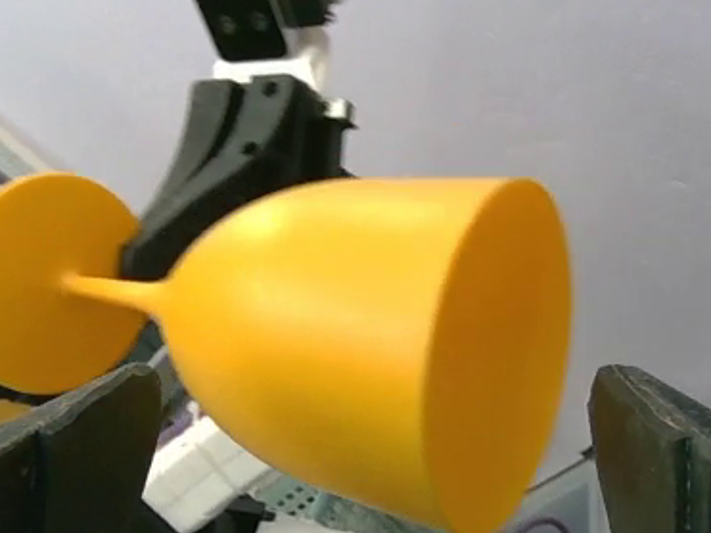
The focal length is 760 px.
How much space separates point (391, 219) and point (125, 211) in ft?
0.483

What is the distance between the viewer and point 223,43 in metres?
0.373

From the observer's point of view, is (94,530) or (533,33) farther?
(533,33)

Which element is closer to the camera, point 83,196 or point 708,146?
point 83,196

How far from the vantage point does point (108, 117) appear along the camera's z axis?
791 millimetres

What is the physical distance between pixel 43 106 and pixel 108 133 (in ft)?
0.242

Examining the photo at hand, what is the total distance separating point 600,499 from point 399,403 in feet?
2.327

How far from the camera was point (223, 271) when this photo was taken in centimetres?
18.2

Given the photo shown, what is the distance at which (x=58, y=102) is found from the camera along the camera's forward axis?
798mm

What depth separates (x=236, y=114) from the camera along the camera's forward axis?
0.343m

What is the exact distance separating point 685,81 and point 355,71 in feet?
0.944

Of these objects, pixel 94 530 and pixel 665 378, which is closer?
pixel 94 530

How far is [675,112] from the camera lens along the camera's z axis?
63.2 centimetres

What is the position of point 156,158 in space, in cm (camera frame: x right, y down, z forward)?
(-20.4, -11.1, 80.0)

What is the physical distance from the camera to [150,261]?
27.7cm

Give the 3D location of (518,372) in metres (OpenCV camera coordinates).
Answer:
(0.038, 0.025, 0.173)

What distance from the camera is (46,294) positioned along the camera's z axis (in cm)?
26.2

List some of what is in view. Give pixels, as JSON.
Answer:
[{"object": "wine glass", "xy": [357, 342]}]
